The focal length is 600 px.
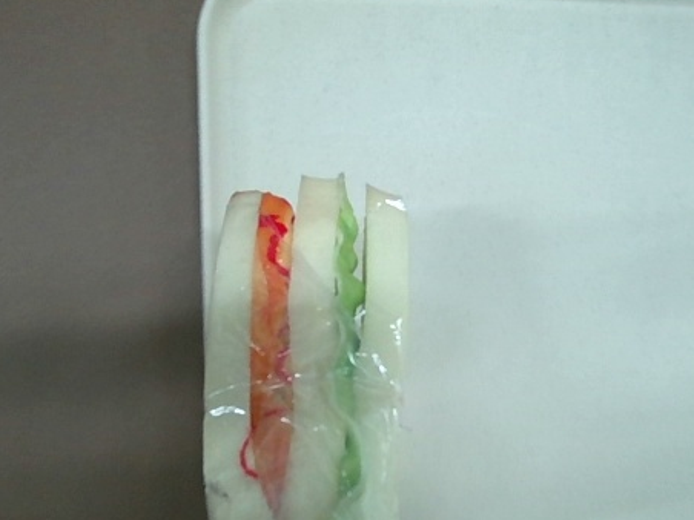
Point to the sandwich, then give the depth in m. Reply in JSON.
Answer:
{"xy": [301, 422], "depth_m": 0.114}

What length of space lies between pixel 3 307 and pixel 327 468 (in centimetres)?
19.7

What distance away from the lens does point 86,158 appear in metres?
0.252

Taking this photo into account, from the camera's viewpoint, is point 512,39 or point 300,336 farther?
point 512,39

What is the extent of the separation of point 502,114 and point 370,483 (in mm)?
184

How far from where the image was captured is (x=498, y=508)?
0.252 metres

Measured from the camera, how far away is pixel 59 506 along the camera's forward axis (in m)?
0.254

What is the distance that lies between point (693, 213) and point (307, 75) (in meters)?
0.178

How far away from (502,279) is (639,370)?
7.5 cm

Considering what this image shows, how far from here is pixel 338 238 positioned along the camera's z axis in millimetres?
136

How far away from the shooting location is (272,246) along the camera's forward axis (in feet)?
0.441

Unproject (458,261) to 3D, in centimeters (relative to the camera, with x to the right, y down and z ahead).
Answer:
(4.8, 0.1, 25.2)

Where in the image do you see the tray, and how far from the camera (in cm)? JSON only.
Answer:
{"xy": [634, 221], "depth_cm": 25.4}

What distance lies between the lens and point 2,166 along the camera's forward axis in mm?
251

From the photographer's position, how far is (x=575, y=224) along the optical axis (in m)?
0.253

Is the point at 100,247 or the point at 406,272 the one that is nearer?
the point at 406,272

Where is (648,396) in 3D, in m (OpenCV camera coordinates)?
(0.136, 0.061, 0.254)

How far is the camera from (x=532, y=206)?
0.828 ft
